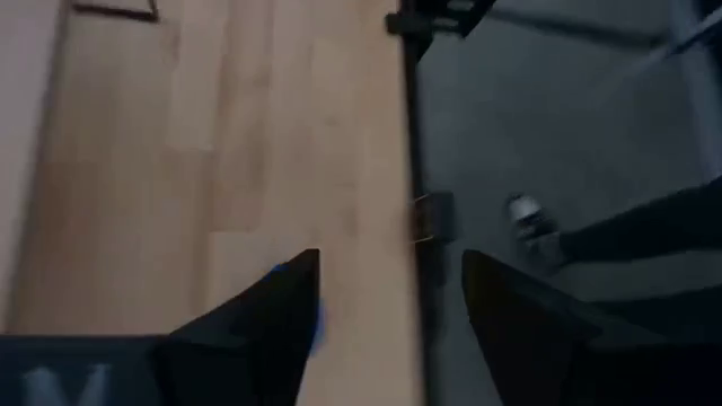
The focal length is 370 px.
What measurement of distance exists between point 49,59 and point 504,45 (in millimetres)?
1679

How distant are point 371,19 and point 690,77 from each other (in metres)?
2.115

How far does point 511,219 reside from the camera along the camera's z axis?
1355 mm

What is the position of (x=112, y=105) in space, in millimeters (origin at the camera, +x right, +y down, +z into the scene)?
(-237, -95, 341)

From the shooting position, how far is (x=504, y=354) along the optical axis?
8.3 centimetres

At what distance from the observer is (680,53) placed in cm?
180.4

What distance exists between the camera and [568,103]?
156.1 cm

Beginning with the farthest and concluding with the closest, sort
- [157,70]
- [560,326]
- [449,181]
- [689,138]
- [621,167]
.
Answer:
[689,138], [621,167], [449,181], [157,70], [560,326]

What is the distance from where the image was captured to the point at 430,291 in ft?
1.188

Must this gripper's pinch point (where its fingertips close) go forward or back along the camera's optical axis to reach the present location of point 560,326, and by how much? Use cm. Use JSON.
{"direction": "back", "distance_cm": 4.6}

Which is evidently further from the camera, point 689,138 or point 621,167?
point 689,138

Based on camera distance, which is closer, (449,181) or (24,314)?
(24,314)

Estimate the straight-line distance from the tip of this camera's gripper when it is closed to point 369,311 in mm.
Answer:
260

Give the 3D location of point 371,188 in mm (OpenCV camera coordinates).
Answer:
(9, -18, 387)

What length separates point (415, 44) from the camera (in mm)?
443

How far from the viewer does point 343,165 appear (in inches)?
15.14

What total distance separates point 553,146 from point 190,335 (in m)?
1.659

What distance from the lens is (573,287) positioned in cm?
131.0

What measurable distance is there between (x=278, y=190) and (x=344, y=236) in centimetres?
8.0

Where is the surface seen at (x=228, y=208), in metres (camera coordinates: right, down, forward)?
(-0.128, 0.002, 0.346)

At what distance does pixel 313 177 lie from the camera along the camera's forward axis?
373 mm

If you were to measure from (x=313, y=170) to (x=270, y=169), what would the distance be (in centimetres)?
4.3

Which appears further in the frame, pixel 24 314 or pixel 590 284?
pixel 590 284

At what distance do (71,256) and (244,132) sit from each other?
7.20 inches

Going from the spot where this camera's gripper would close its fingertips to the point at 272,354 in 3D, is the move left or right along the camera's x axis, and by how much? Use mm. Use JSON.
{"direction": "left", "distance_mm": 26}

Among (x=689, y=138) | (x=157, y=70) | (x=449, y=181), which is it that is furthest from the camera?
(x=689, y=138)

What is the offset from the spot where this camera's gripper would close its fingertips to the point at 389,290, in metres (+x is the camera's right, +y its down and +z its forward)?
(0.016, 0.065, 0.256)
